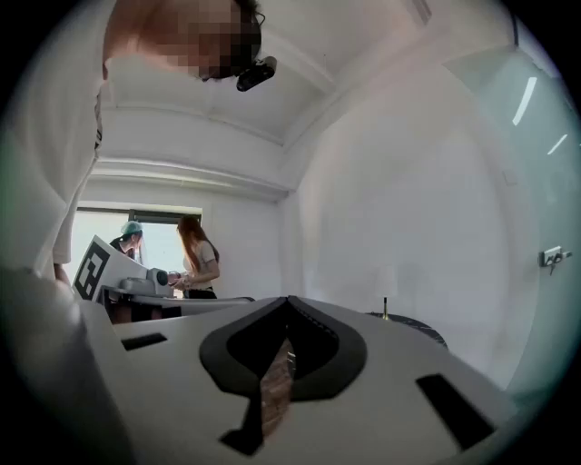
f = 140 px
The nearer to the camera, of the point at (309, 281) and the point at (345, 199), is the point at (345, 199).
Between the point at (303, 103) and the point at (193, 193), the more distant from the lens is the point at (303, 103).
Between the point at (373, 132) and the point at (258, 125), the greater distance from the camera belongs to the point at (258, 125).
The camera sees the point at (336, 137) at a depth of 1.17 m.
